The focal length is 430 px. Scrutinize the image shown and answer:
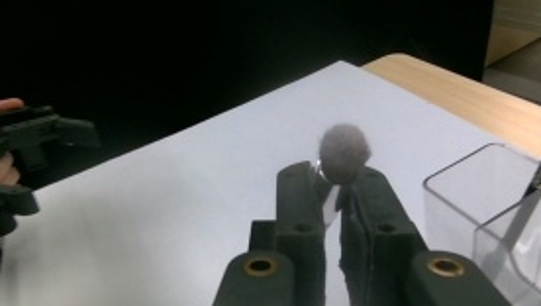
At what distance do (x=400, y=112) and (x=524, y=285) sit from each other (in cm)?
32.0

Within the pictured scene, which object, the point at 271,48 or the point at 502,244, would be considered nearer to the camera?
the point at 502,244

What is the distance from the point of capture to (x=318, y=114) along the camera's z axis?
21.23 inches

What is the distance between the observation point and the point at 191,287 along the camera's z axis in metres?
0.359

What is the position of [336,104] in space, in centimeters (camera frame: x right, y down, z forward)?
(8.5, -6.1, 54.6)

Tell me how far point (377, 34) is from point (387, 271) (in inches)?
43.04

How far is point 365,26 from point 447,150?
2.360 feet

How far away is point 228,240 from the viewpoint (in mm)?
393

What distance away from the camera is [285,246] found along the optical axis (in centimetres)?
7.6

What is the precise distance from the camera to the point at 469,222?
0.710 ft

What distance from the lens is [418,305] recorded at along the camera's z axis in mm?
63

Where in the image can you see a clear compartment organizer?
(502, 195)

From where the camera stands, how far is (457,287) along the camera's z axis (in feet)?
0.199

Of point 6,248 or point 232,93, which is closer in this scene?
point 6,248

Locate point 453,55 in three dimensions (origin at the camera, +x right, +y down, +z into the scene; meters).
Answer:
(0.550, -0.291, 1.262)

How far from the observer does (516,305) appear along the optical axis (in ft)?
0.678

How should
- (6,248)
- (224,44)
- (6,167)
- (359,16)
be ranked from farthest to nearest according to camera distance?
(359,16), (224,44), (6,248), (6,167)

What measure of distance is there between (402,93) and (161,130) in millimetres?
567
